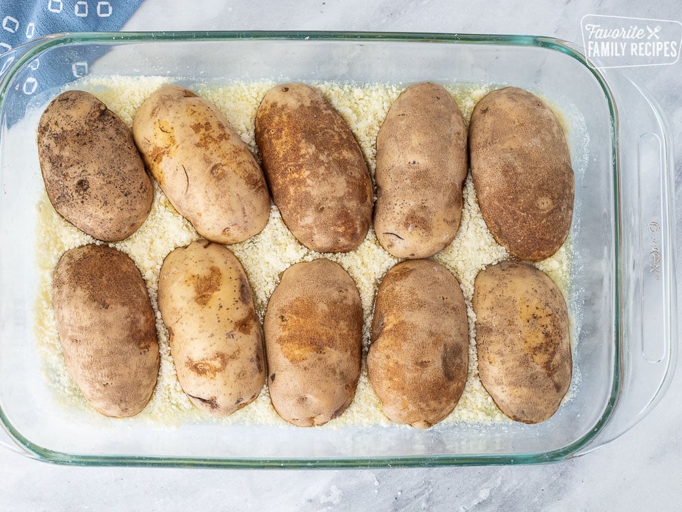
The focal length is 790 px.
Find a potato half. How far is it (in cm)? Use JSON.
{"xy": [420, 173], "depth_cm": 39.0}
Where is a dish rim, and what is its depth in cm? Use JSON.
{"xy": [294, 464], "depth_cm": 40.4}
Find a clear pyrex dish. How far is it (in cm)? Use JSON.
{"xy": [599, 246], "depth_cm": 42.9}
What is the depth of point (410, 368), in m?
0.386
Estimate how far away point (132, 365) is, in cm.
38.7
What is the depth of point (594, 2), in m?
0.460
